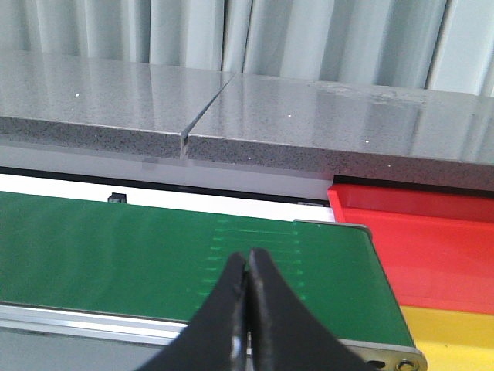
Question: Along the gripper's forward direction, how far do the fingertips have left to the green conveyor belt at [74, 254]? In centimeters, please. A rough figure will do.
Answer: ~17 cm

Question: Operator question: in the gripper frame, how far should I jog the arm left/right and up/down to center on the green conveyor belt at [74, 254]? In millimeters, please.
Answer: left: 144 mm and down: 99 mm

